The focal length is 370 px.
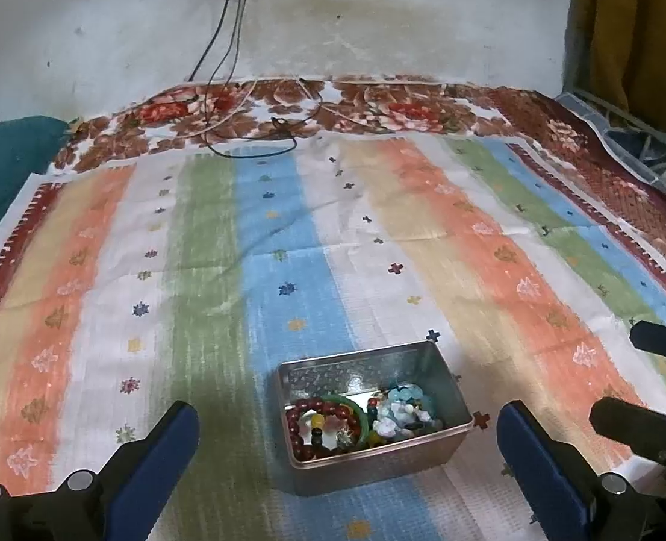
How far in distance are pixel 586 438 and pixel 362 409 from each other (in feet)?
0.772

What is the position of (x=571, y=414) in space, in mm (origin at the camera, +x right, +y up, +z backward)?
(250, -146, -307)

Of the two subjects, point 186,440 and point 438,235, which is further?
point 438,235

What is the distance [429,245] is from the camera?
20.43 inches

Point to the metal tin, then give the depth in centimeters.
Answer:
(377, 469), 24.7 centimeters

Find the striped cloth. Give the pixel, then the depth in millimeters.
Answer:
[221, 267], 469 millimeters

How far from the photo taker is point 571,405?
1.038 feet

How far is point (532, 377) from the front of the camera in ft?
1.140

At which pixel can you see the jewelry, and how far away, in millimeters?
(359,423), 302 millimeters

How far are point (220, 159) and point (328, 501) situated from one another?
662mm

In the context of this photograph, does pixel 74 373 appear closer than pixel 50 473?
No

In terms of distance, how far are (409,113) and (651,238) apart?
698mm

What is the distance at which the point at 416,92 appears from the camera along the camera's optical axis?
1006 millimetres

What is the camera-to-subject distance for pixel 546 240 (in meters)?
0.564

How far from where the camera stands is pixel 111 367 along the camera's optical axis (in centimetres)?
33.5

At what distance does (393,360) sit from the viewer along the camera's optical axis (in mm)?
315

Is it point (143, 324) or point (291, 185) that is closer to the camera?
point (143, 324)

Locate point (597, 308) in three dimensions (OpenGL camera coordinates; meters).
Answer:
(0.383, -0.047, -0.438)

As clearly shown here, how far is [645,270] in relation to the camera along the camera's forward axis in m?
0.522

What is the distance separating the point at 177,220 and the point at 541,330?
544 mm
